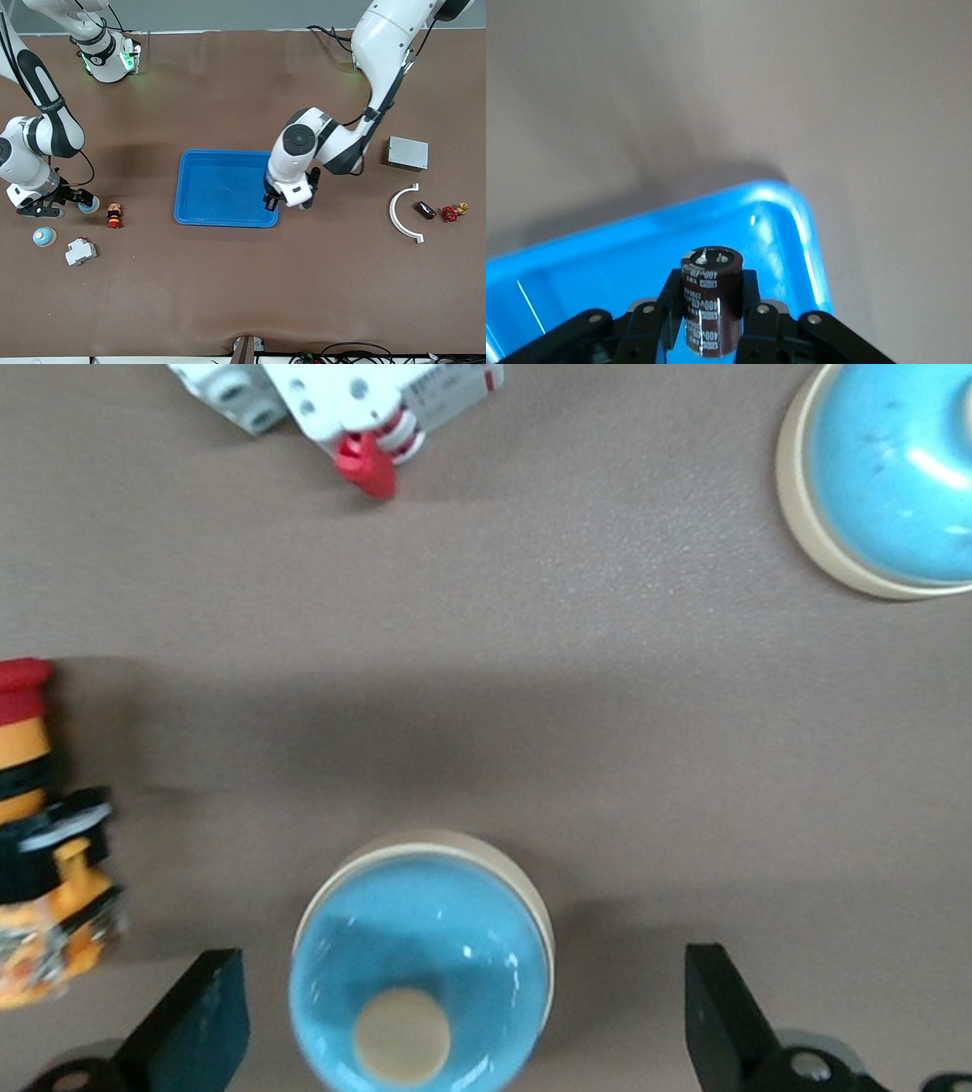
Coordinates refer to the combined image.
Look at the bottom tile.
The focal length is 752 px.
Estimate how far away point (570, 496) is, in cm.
18.1
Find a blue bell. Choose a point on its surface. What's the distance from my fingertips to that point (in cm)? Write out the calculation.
Where the fingertips would meet: at (463, 961), depth ≈ 16.4 cm
Blue bell: at (423, 1001), depth ≈ 15.3 cm
Ahead = object depth − fingertip depth = 15.3 − 16.4 = -1.1 cm
Right of the fingertips ≈ -0.8 cm
Down from the fingertips ≈ 0.5 cm
Straight-line distance = √(ahead² + right² + down²) = √((-1.1)² + (-0.8)² + 0.5²) = 1.4 cm
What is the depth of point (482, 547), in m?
0.183
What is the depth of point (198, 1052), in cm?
12.7
